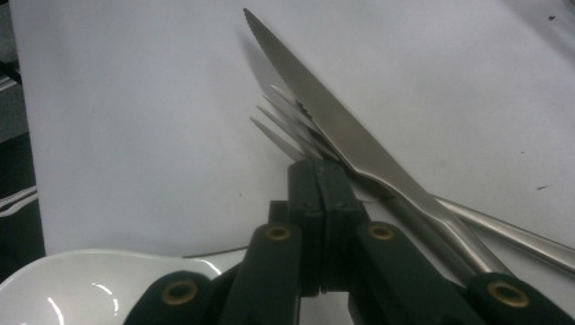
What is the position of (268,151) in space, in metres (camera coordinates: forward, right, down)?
(0.134, -0.008, -0.005)

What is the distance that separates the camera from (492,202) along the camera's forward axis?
11.6 centimetres

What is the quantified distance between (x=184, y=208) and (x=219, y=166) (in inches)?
0.92

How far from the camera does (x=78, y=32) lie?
0.175 metres

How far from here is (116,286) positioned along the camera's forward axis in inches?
4.29

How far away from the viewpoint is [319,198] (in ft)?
0.266

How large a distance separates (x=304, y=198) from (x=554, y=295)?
0.097 meters

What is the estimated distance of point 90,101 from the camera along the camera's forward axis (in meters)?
0.157

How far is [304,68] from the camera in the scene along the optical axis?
0.132 meters

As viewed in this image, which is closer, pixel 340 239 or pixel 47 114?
pixel 340 239

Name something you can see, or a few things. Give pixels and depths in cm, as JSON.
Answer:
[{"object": "knife blade", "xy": [325, 122], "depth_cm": 11.8}]

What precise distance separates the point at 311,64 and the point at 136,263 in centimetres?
11.6

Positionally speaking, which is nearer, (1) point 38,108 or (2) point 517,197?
(2) point 517,197

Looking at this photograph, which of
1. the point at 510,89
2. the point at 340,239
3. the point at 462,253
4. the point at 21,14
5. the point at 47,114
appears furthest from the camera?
the point at 21,14

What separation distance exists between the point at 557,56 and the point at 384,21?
77 millimetres

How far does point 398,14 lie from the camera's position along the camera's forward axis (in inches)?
6.01

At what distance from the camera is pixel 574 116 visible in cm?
12.4

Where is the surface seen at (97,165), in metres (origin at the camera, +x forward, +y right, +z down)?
(0.143, -0.091, 0.001)
